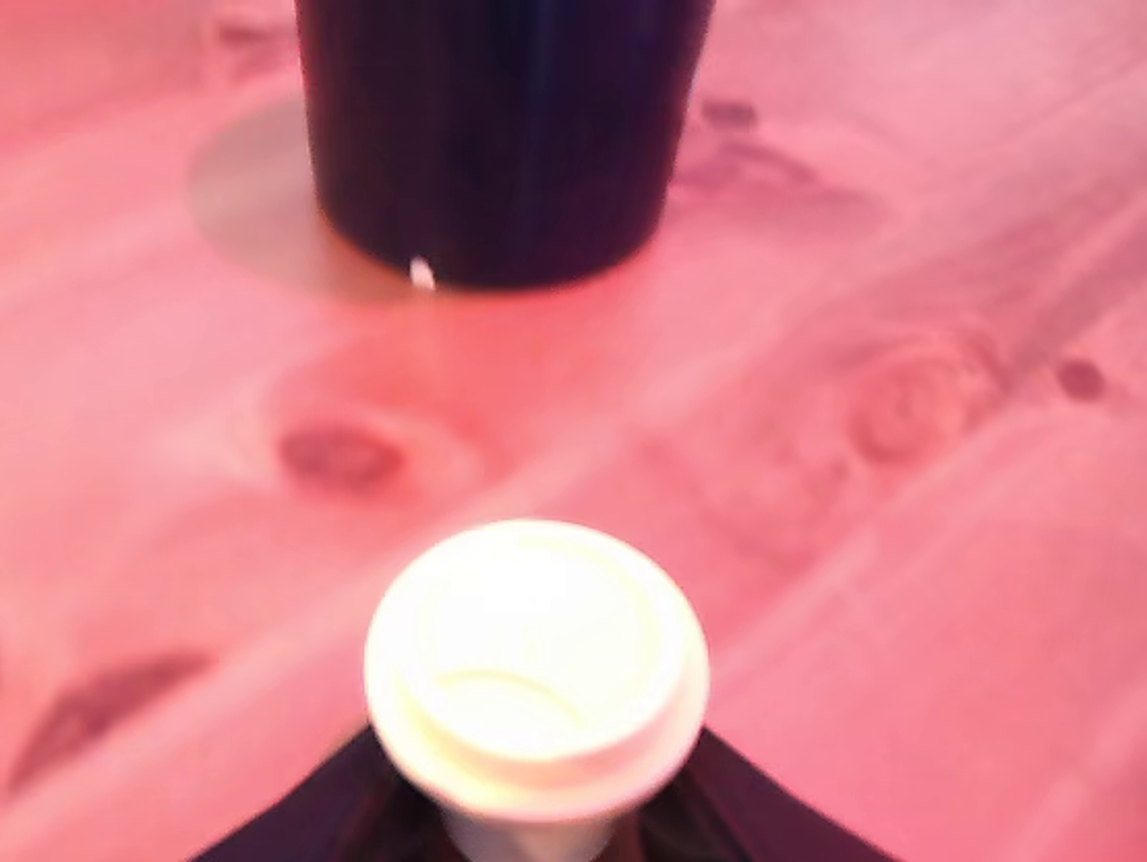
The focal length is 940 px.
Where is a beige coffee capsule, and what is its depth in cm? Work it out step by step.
Position in the image: (537, 672)
Endpoints: (435, 546), (638, 805)
Apparent size = √((638 - 435)² + (805 - 546)²) = 329 px
Physical size ≈ 3.4 cm
Distance = focal length × physical size / apparent size = 940 × 3.4 / 329 = 9.7 cm
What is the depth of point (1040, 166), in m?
0.239
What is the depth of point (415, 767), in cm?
9.2
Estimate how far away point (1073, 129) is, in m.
0.252
